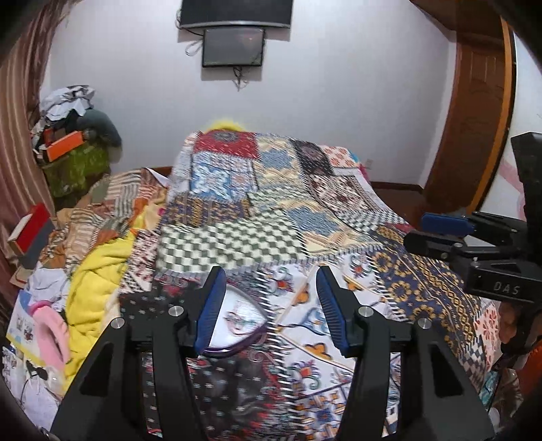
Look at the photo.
* **camera depth of the surface at (224, 172):** 64 cm
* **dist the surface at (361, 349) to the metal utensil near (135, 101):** no metal utensil visible
* **bed (x, y):** (271, 204)
* **true distance the surface at (263, 108) to the surface at (313, 276):** 134 cm
